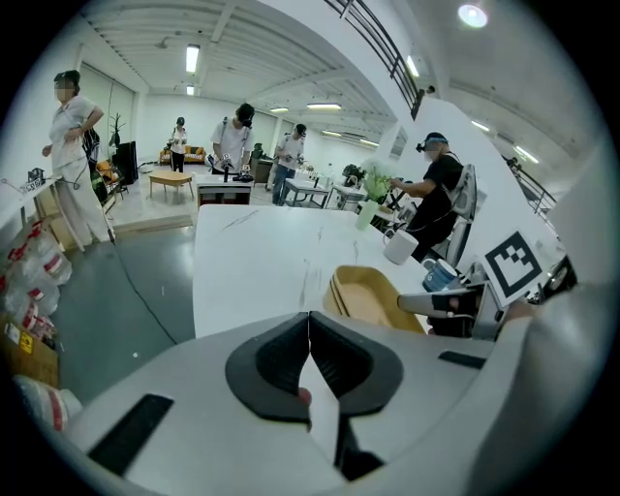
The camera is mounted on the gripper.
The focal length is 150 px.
| the surface at (416, 167) z-depth | 2.83 meters |
| containers (x, y) | (374, 296) |
